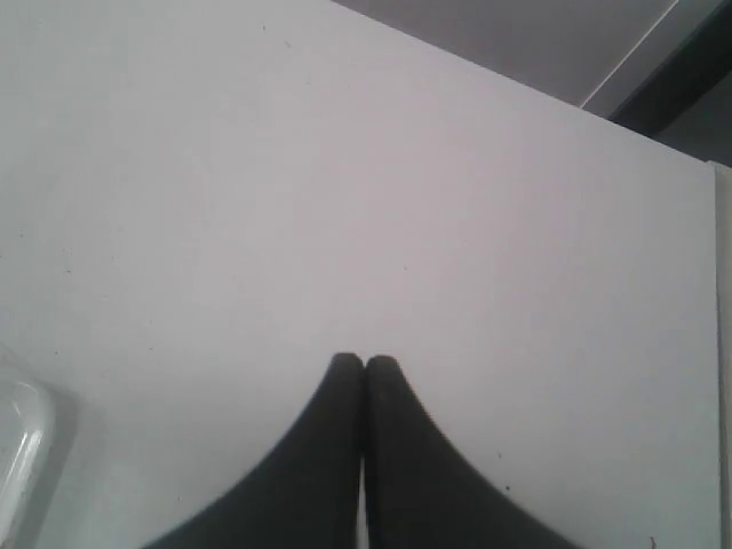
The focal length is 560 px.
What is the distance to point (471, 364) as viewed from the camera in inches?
15.38

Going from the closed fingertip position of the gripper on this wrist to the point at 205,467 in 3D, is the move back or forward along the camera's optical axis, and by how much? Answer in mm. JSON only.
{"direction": "forward", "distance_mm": 207}

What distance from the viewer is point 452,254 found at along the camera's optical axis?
16.79 inches

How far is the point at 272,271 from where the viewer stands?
389 millimetres

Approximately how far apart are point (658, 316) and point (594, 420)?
0.109 meters

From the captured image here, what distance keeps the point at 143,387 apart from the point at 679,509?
0.355 meters

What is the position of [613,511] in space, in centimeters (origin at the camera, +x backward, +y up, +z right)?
(-36.7, -17.0, 16.1)

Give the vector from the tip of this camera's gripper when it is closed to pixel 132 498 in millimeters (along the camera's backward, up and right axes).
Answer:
(-192, -105, -127)

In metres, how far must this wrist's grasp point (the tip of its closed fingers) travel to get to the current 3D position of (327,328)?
0.261

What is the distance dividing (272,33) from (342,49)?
0.061 m

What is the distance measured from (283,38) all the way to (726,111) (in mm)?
664

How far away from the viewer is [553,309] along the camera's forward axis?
1.392 ft

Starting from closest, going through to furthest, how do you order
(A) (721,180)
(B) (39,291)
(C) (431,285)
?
(B) (39,291), (C) (431,285), (A) (721,180)

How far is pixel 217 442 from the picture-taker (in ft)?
1.096

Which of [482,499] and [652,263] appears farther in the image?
[652,263]

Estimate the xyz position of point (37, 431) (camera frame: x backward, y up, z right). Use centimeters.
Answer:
(-31.4, -10.1, -18.0)

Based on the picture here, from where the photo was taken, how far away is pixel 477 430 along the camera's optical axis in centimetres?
37.1

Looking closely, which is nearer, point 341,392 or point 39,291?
point 341,392

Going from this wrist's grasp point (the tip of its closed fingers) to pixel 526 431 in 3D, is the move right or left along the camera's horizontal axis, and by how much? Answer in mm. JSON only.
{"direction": "right", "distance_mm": 109}

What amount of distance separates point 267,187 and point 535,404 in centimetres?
24.5

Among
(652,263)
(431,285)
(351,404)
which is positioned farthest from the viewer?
(652,263)

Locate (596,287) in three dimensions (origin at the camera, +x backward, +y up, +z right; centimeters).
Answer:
(-44.2, -3.0, 18.1)

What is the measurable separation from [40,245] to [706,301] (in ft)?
1.618

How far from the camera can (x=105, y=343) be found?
1.132 feet

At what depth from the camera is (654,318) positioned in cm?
44.0

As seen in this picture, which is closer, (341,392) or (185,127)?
(341,392)

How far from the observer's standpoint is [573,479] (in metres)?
0.370
